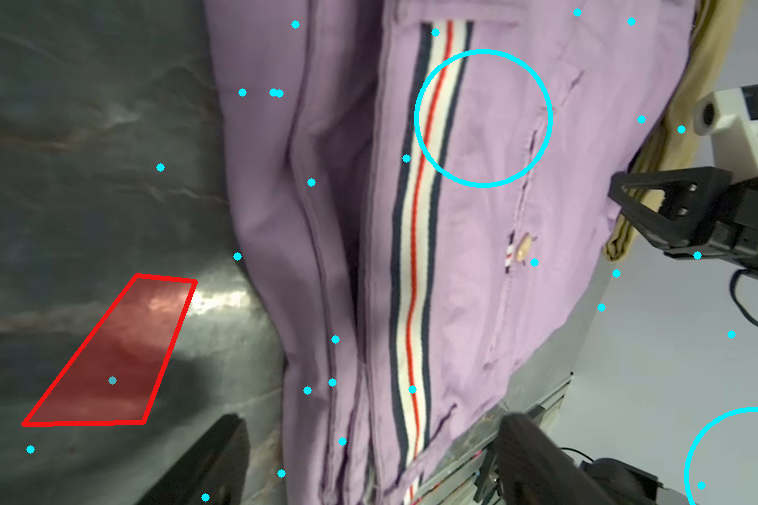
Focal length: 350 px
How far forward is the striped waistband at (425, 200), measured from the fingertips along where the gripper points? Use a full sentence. Measured along the approach axis, the fingertips are short of the striped waistband at (425, 200) by 30 mm.
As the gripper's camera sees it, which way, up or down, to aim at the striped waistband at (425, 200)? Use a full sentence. Seen from the hand camera, aiming at the striped waistband at (425, 200) calls for a shift up.
